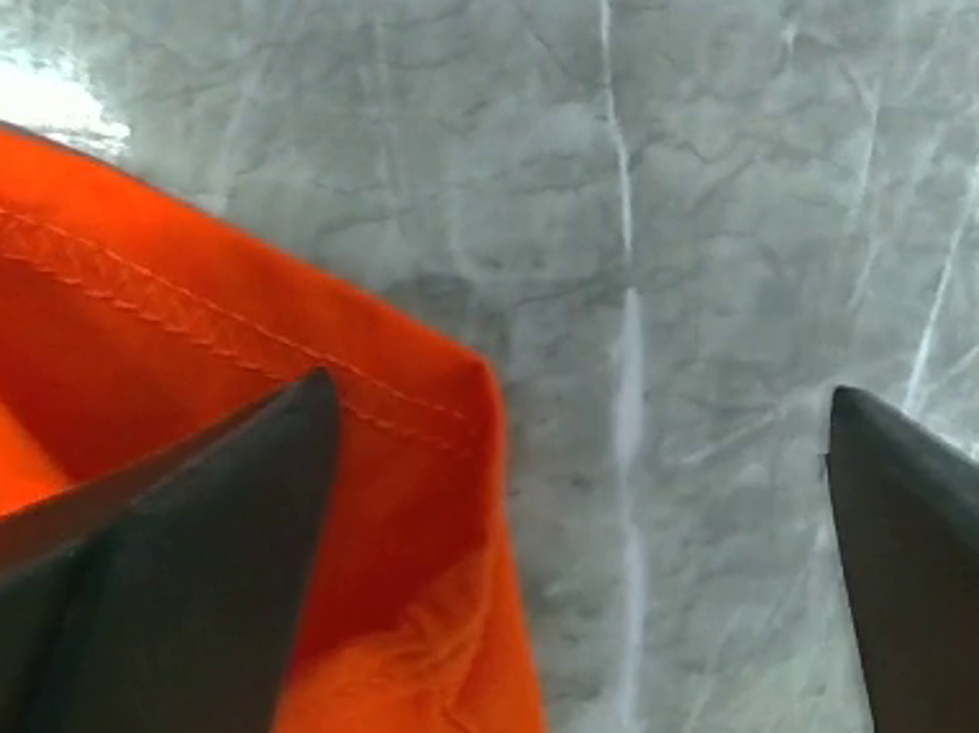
Input: How far must the arm move sideways so the gripper is aligned with the orange cloth at 26,319 in centimeters?
Output: The TCP must translate sideways to align with the orange cloth at 26,319, by 7.6 centimeters to the left.
